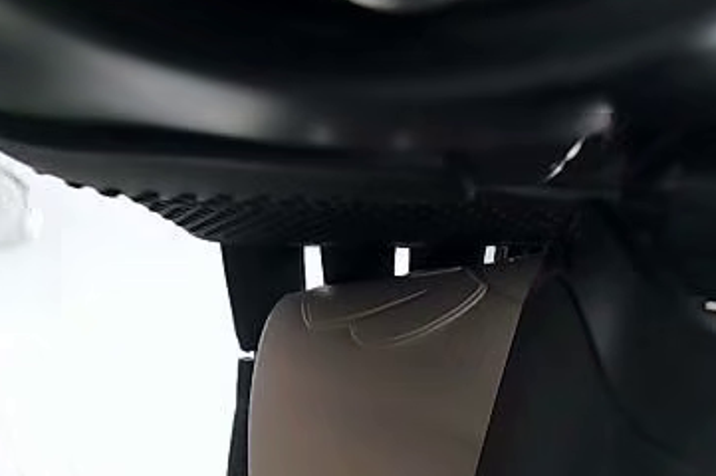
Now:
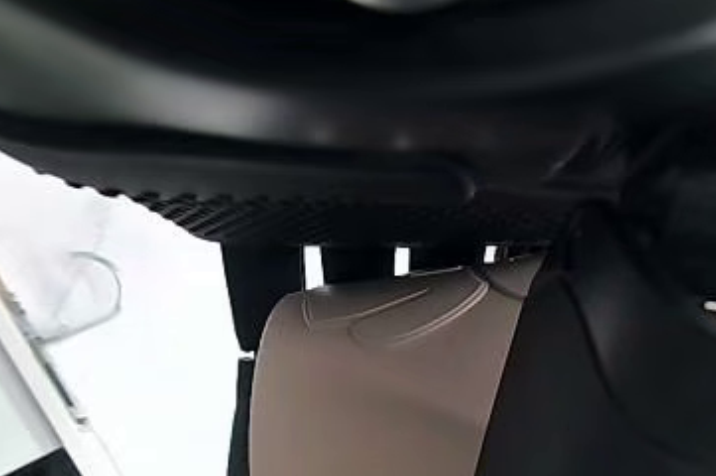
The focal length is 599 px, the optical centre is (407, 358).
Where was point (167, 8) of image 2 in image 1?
on the gripper
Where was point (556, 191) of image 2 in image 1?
on the gripper
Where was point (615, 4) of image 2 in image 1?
on the gripper
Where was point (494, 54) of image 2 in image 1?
on the gripper
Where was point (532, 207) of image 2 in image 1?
on the gripper
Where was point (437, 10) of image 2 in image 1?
on the gripper
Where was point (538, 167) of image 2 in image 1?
on the gripper
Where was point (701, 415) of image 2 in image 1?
on the gripper
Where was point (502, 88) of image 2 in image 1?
on the gripper
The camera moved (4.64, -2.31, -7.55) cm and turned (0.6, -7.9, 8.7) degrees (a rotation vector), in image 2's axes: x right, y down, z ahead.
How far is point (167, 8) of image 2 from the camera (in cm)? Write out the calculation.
Same point in image 1: it moves with the camera, so can't triangulate
Estimated depth ≈ 4.8 cm
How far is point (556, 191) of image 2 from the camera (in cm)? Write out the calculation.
Same point in image 1: it moves with the camera, so can't triangulate
Estimated depth ≈ 6.5 cm
